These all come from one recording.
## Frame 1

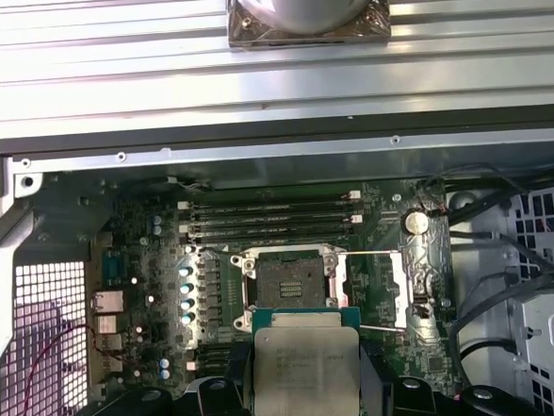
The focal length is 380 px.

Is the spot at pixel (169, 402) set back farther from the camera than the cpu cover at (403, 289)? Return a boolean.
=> False
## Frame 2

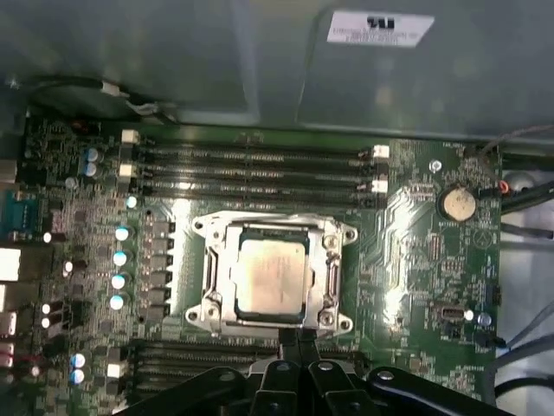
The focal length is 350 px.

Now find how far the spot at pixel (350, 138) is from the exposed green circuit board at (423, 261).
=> 8.9 centimeters
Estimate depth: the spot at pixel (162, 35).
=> 12.4 centimeters
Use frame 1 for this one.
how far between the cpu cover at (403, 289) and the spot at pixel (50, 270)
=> 27.6 centimeters
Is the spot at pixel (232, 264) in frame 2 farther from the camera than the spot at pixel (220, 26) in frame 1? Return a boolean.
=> False
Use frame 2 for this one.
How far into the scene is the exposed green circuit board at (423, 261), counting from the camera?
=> 21.4 centimeters
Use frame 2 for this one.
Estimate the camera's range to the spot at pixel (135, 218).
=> 21.3 centimeters
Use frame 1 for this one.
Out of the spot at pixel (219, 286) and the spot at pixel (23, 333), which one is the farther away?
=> The spot at pixel (219, 286)
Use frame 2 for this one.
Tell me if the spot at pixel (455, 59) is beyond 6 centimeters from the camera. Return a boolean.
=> True
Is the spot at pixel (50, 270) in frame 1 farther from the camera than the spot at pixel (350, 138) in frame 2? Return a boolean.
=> True
